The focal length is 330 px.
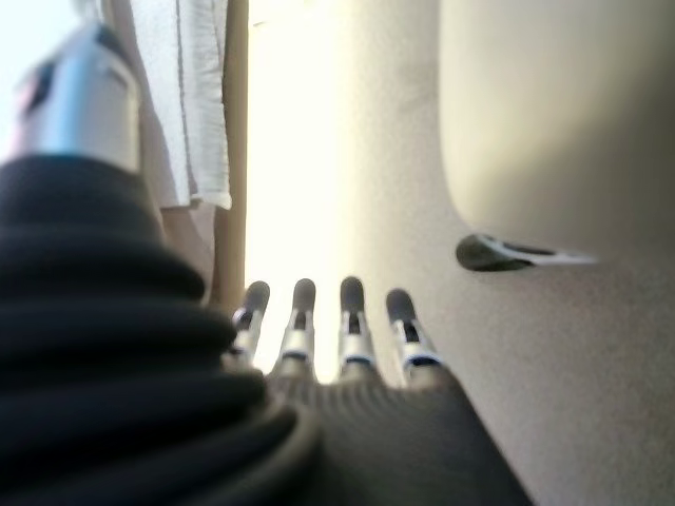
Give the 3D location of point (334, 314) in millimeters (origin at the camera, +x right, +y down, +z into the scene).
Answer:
(32, 176, 677)

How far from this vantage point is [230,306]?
1.957 ft

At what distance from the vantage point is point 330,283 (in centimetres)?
68.9

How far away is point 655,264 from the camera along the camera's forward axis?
1.703ft

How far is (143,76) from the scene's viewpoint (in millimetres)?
552

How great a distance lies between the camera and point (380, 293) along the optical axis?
2.132ft

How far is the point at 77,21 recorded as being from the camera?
0.484m

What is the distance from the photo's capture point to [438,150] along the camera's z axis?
641mm

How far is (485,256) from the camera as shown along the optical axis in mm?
598

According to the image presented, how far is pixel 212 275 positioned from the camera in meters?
0.570
